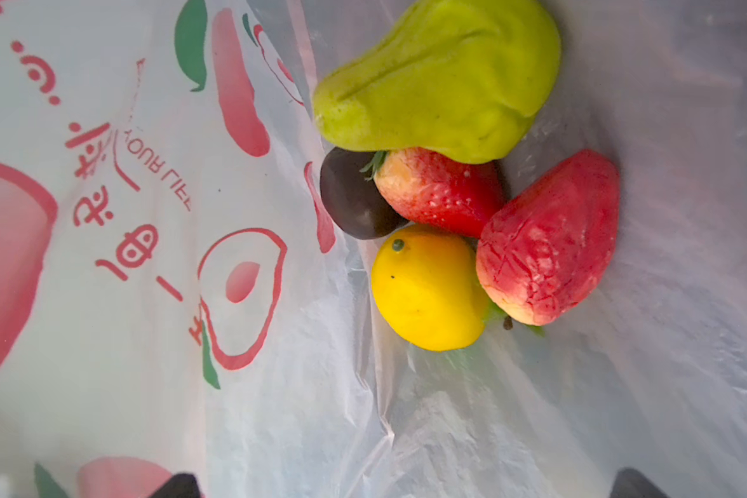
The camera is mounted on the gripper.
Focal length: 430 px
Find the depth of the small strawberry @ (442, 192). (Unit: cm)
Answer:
around 20.4 cm
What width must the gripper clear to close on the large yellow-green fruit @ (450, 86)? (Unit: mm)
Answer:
around 73 mm
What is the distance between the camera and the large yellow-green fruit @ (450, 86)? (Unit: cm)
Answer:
around 14.8 cm
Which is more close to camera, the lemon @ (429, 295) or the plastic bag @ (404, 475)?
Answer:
the lemon
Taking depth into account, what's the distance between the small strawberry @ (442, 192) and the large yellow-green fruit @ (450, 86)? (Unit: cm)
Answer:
around 6.2 cm
